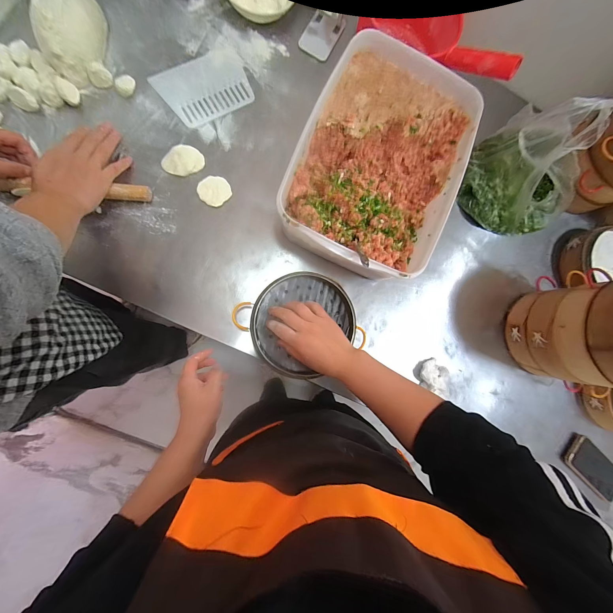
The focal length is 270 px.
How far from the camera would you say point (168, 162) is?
473mm

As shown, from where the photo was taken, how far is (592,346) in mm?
408

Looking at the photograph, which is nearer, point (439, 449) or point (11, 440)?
point (439, 449)

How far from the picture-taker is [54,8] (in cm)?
41.3

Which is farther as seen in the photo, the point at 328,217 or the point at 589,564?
the point at 328,217

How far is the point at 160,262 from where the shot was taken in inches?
18.28

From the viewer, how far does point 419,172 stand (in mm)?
499

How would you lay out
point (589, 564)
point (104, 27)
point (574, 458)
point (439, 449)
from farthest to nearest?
point (574, 458) > point (104, 27) > point (439, 449) > point (589, 564)

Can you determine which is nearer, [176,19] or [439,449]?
[439,449]

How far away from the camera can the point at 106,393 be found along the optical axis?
1.042m

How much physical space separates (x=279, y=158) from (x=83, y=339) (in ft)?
1.502

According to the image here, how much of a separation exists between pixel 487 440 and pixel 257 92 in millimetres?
661

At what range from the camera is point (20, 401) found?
1.086ft

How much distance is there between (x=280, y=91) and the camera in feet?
1.713

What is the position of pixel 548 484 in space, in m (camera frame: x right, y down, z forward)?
(0.206, 0.152, 0.227)

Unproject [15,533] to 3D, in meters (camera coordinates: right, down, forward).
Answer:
(-0.648, 0.506, 0.595)

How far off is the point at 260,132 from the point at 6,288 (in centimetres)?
45.3

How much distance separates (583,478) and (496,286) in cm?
41.6

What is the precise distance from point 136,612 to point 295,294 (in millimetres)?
370

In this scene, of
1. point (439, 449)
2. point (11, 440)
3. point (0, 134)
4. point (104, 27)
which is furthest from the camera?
point (11, 440)

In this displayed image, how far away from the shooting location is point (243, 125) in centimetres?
50.5

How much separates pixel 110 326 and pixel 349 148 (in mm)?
547

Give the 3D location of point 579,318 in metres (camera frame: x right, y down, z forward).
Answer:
(0.440, 0.019, 0.430)
